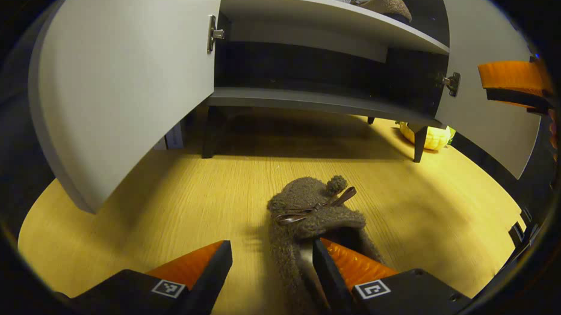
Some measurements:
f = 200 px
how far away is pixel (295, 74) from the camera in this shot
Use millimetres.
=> approximately 504 mm
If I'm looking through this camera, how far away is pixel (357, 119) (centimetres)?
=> approximately 61.7 cm
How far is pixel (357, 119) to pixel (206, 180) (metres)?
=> approximately 0.543 m
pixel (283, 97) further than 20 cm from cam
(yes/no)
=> yes
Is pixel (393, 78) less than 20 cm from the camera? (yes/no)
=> no
